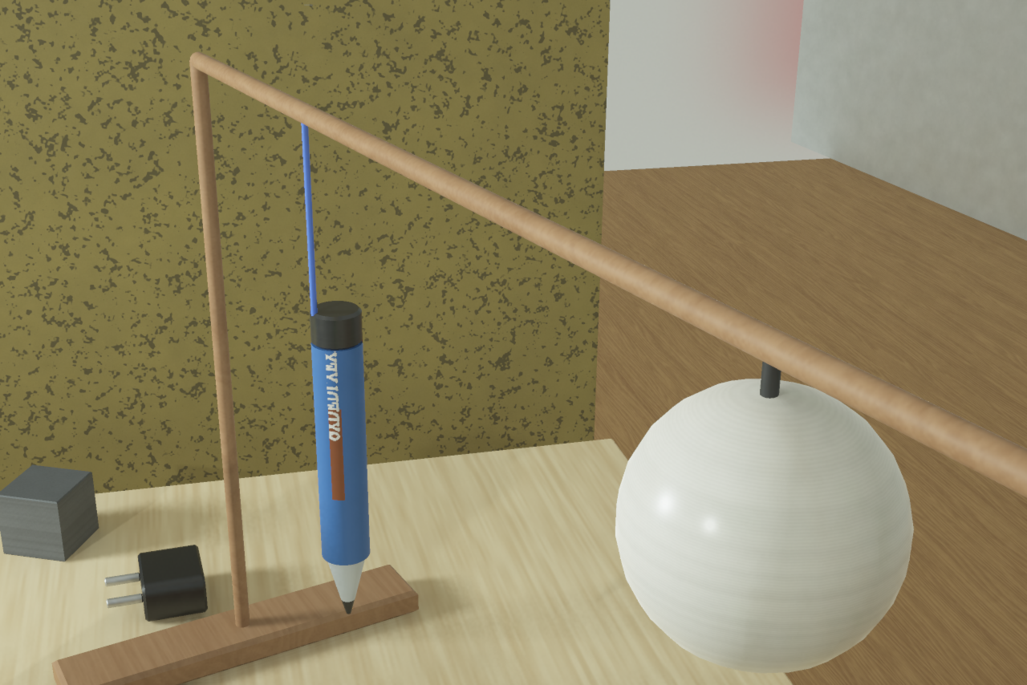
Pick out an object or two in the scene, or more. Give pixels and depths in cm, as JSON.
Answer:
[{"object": "ball", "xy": [764, 526], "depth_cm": 22.0}, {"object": "charger", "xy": [165, 584], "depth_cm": 60.1}]

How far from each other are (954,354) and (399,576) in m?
3.023

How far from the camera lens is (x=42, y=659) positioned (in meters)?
0.579

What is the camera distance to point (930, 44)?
4657 mm

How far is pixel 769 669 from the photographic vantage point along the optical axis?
0.235 meters

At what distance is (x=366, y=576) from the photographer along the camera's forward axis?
0.623m

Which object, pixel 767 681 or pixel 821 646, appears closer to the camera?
pixel 821 646

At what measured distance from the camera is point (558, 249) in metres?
0.285

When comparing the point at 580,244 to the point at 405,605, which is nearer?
the point at 580,244

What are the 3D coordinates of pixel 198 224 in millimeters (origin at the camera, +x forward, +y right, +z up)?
(747, -180, 67)

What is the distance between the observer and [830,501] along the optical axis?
0.728 feet

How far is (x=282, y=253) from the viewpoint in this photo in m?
0.766

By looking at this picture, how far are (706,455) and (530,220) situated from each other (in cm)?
8.7

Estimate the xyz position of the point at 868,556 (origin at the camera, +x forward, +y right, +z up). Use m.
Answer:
(0.224, 0.061, -0.037)

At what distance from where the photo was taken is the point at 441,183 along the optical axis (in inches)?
12.90

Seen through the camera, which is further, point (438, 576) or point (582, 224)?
point (582, 224)

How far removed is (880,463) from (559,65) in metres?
0.567

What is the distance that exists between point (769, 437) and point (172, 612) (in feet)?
1.450
